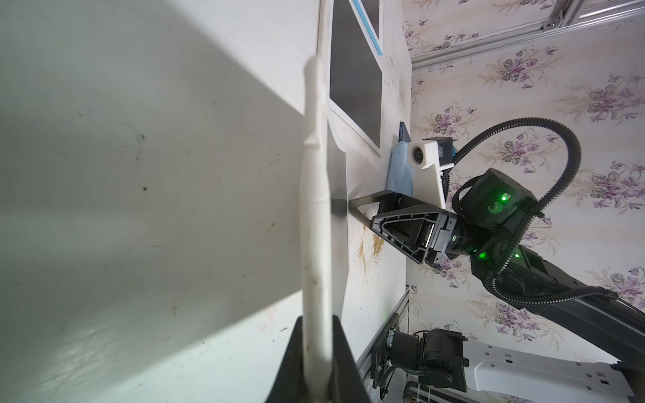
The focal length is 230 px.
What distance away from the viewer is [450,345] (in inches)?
16.78

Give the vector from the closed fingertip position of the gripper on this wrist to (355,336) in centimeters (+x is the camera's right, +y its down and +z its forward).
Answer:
(5.7, 14.9, 25.3)

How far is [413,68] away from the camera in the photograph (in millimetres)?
821

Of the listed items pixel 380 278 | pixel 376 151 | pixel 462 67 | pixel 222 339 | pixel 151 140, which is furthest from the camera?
pixel 462 67

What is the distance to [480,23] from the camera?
2.172 feet

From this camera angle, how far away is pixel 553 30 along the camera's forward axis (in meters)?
0.63

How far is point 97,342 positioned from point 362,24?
419mm

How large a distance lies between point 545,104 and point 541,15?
225 mm

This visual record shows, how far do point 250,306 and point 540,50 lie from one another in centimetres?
98.5

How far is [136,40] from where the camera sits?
0.10 m

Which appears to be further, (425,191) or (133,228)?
(425,191)

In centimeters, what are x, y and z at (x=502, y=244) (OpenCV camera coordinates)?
(23.4, 5.4, 28.7)

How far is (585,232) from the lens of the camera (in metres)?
0.60

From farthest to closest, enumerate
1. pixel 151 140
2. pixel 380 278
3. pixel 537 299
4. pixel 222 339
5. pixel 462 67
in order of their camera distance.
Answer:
pixel 462 67 → pixel 380 278 → pixel 537 299 → pixel 222 339 → pixel 151 140

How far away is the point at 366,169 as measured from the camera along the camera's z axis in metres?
0.37

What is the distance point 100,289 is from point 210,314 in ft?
0.19

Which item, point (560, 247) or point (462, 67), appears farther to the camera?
point (462, 67)

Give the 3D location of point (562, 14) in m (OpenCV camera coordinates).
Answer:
(0.646, -0.456, 0.596)

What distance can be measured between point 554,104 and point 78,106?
0.97 metres

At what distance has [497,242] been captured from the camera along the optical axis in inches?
11.44

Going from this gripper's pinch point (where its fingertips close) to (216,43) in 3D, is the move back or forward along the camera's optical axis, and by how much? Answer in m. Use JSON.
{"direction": "forward", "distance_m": 0.037}

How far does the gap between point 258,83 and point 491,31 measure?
87.2 centimetres

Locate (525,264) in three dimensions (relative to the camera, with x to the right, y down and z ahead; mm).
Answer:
(262, 77, 285)

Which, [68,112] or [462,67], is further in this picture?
[462,67]

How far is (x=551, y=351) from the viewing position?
1.983 feet

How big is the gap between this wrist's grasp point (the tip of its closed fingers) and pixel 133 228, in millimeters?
92

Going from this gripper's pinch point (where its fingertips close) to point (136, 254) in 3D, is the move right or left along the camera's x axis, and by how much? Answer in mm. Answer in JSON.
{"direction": "left", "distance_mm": 83}
